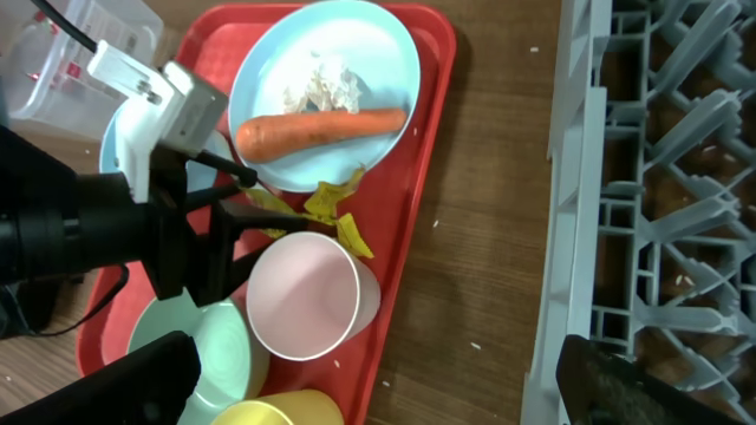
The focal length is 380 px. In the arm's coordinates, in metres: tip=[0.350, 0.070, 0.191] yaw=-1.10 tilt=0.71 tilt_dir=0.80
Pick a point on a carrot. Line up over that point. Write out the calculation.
Carrot: at (277, 135)
Where the gripper would land: (448, 320)
Error right in the image ≈ -0.133 m
Error up in the image ≈ 0.149 m
Image right, in the arm's axes = (cos(yaw), sin(yaw)) = (cos(-1.10), sin(-1.10)) = (0.454, -0.891)
Image up, in the arm's axes = (-sin(yaw), cos(yaw)) = (0.891, 0.454)
Move = error right × image right + error up × image up = -0.133 × (0.454, -0.891) + 0.149 × (0.891, 0.454) = (0.072, 0.186) m
Target = tip + move = (0.350, 0.070) + (0.072, 0.186) = (0.422, 0.256) m
Length of the move = √(0.072² + 0.186²) = 0.199 m
Lined up to begin with (within 0.02 m)? 0.199 ≥ 0.02, so no
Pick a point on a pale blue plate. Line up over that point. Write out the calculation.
Pale blue plate: at (350, 28)
Where the gripper would land: (448, 320)
Error right in the image ≈ -0.080 m
Error up in the image ≈ 0.260 m
Image right, in the arm's axes = (cos(yaw), sin(yaw)) = (cos(-1.10), sin(-1.10)) = (0.454, -0.891)
Image up, in the arm's axes = (-sin(yaw), cos(yaw)) = (0.891, 0.454)
Move = error right × image right + error up × image up = -0.080 × (0.454, -0.891) + 0.260 × (0.891, 0.454) = (0.195, 0.189) m
Target = tip + move = (0.350, 0.070) + (0.195, 0.189) = (0.545, 0.259) m
Length of the move = √(0.195² + 0.189²) = 0.272 m
Lined up to begin with (within 0.02 m)? 0.272 ≥ 0.02, so no
